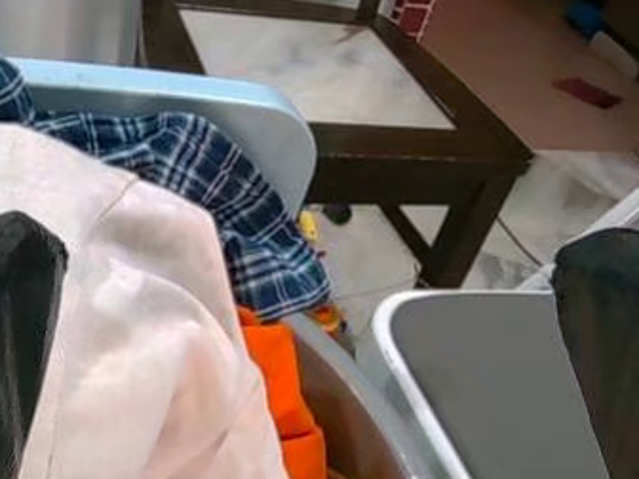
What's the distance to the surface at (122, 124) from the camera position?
Along the camera's viewing axis, the surface at (122, 124) is 34.5cm out.
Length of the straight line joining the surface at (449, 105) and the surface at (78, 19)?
Between the surface at (449, 105) and the surface at (78, 19), the distance is 54.3cm.
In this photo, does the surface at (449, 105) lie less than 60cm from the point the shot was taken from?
No
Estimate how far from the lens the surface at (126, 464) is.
As far as I can tell, the surface at (126, 464) is 18.1cm from the camera.
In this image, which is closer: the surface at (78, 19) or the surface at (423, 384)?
Checking the surface at (78, 19) against the surface at (423, 384), the one with less depth is the surface at (423, 384).
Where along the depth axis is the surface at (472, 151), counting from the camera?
Looking through the camera, the surface at (472, 151) is about 86.9cm away.
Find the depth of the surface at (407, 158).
From the lens, the surface at (407, 158) is about 82.7cm away.
